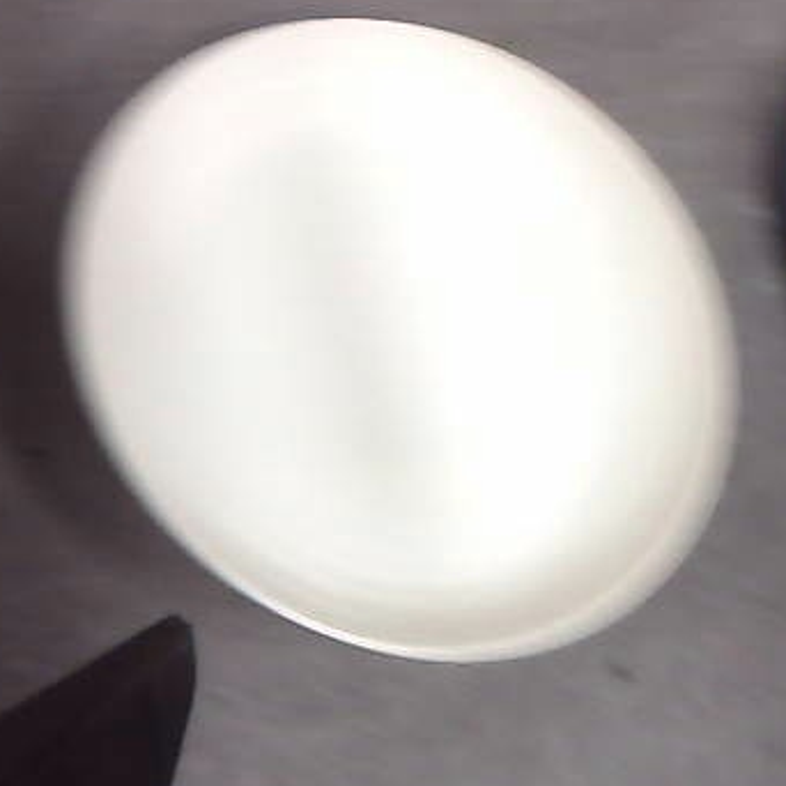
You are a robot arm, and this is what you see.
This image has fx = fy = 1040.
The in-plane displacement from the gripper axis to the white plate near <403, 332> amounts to 4 cm left and 3 cm down.
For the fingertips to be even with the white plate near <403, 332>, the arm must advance 22 cm.
